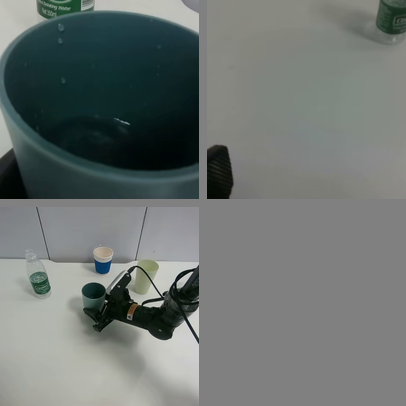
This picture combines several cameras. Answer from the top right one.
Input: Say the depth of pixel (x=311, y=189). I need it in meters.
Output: 0.318 m.
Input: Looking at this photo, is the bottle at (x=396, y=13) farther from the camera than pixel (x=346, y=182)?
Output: Yes.
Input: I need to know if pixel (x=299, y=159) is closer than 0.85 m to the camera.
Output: Yes.
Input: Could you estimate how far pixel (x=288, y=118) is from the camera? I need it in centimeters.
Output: 38.3 cm.
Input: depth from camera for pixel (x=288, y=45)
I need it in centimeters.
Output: 47.8 cm.
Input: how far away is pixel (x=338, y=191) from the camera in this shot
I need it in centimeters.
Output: 31.5 cm.
